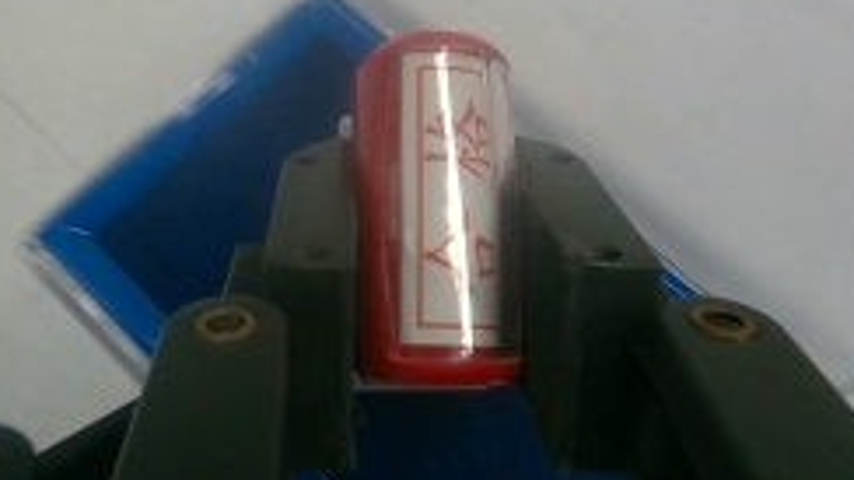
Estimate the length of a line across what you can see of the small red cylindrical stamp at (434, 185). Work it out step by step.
Physical span ~ 4.4 cm
Edges: (431, 33), (438, 383)
Apparent span = sqrt((438 - 431)**2 + (383 - 33)**2) = 350 px
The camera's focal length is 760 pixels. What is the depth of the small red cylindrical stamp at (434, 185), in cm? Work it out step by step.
Depth = focal length * physical span / apparent span = 760 * 4.4 / 350 = 9.6 cm
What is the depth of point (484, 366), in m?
0.09
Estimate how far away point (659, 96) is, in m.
0.19
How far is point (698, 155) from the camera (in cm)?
18.2
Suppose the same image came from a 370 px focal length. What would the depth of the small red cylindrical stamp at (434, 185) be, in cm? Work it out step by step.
Depth = focal length * physical span / apparent span = 370 * 4.4 / 350 = 4.7 cm
